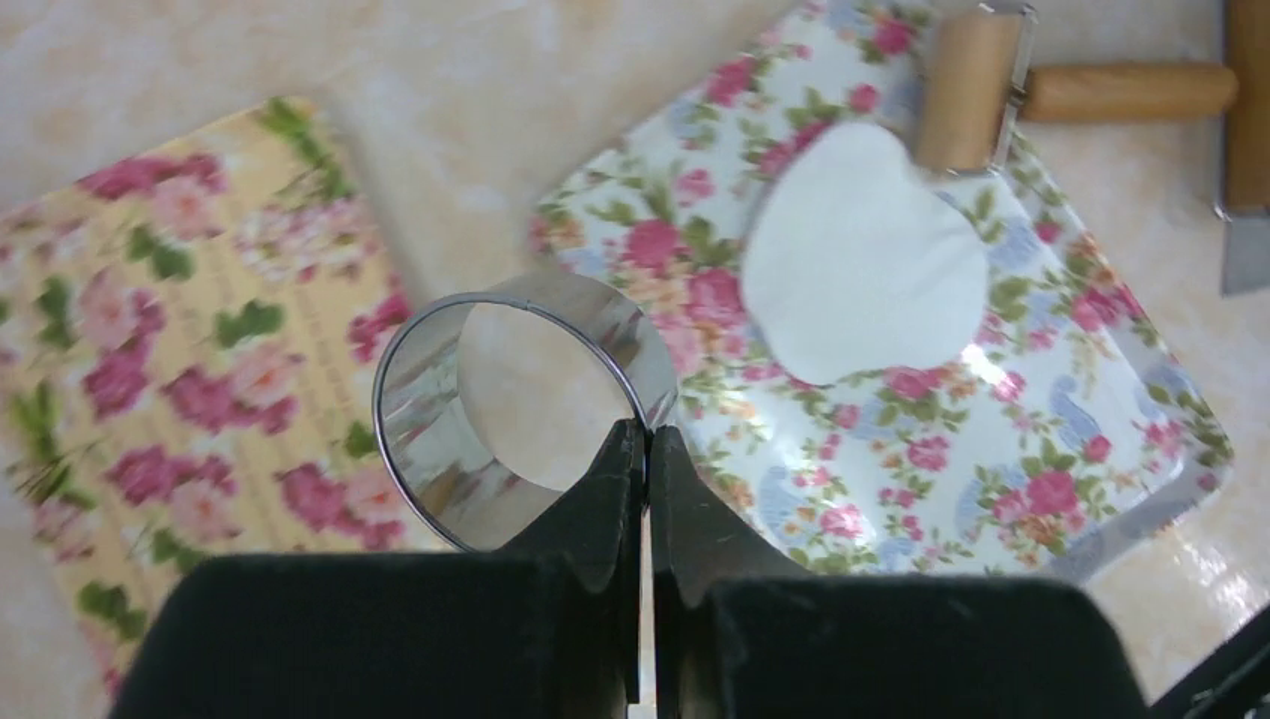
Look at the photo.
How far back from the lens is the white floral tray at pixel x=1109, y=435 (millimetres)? 313 mm.
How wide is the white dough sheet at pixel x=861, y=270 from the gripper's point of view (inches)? 4.2 in.
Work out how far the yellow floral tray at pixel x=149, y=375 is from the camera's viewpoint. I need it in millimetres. 317 mm.
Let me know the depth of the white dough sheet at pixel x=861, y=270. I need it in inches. 12.0 in.
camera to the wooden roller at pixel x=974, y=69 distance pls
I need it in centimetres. 26.7 cm.
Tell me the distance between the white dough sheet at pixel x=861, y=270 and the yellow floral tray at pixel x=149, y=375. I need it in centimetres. 35.2 cm.
